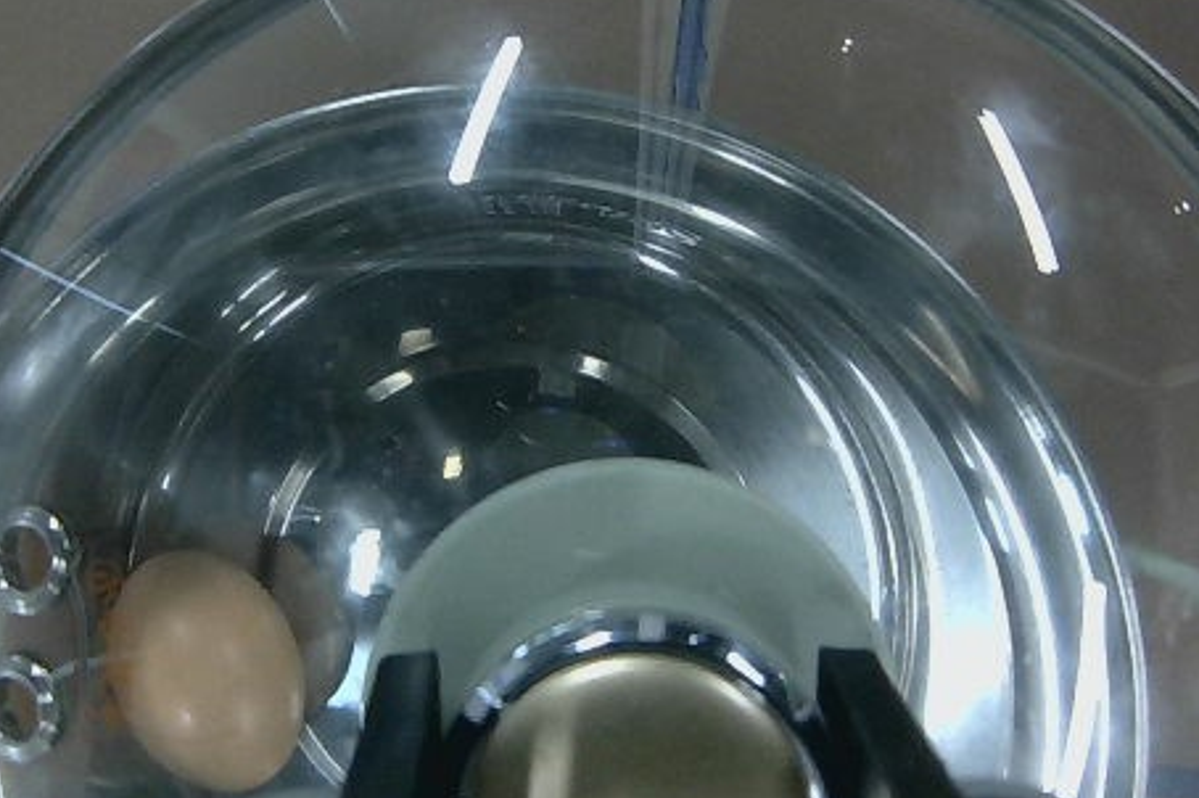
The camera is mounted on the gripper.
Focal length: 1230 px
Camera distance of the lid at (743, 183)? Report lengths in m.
0.223 m.

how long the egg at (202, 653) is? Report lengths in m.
0.048 m.

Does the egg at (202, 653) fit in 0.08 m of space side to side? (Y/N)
Y.

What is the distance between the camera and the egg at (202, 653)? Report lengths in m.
0.230 m.

